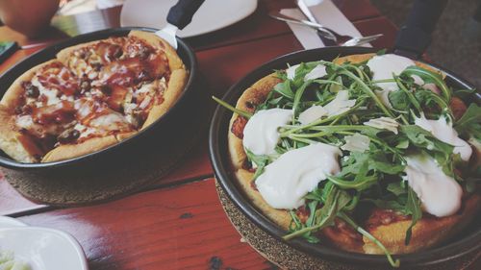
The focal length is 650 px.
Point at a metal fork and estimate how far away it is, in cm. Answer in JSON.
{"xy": [328, 32], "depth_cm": 87.6}
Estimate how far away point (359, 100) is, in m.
0.62
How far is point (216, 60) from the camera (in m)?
0.90
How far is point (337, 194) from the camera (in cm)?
55.1
